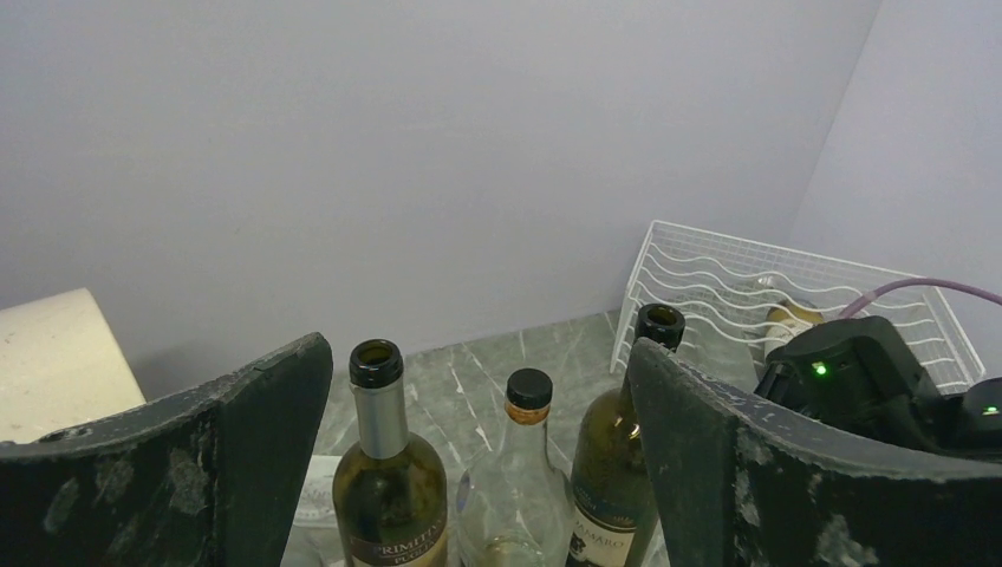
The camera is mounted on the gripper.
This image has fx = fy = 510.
width of the black cap at x=531, y=384?
a) 5 cm
b) 3 cm
c) 9 cm
b)
Compute the depth of the wine bottle at x=513, y=495 in camera coordinates.
a) 35 cm
b) 23 cm
a)
Report the point-to-point distance between the black cap at x=531, y=384 and the wine bottle at x=513, y=495.
a) 5 cm
b) 16 cm
c) 3 cm
d) 9 cm
d)
